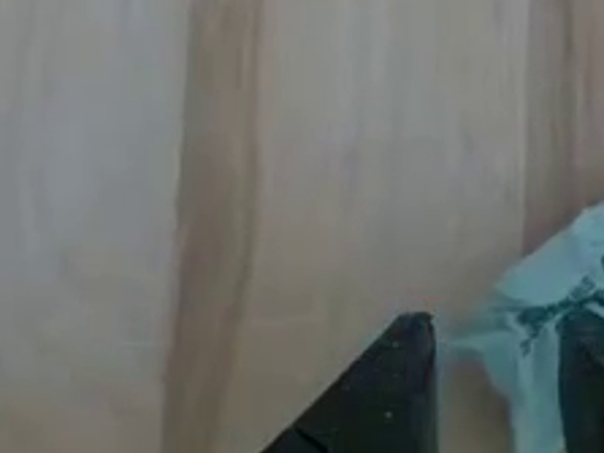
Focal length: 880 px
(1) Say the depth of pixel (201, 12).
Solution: 11.8 centimeters
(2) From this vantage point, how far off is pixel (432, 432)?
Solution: 8.5 centimeters
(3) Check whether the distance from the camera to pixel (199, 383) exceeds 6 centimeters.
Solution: Yep
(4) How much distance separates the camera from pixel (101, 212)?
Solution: 11.6 centimeters
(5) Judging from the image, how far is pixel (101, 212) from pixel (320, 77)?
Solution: 3.3 centimeters
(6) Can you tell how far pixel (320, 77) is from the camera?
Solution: 11.8 centimeters
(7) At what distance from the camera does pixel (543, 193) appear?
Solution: 11.8 centimeters
